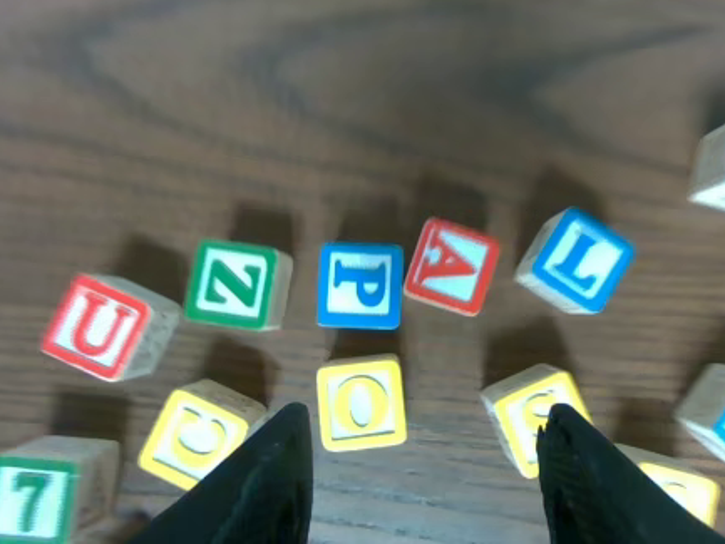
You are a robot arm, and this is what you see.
Looking at this frame, should the TCP go left to align with the yellow cube at (x=360, y=384)? -> Yep
How far ahead of your fingertips is the blue cube at (x=360, y=268), counting only the way the gripper faces? Use centimetres. Digits only. -> 10.5
Report the distance the yellow cube at (x=360, y=384) lies ahead of the fingertips along the gripper's heading. Use centimetres. Digits only. -> 8.2
The blue cube at (x=360, y=268) sits on which side of the fingers, left or right? -> left
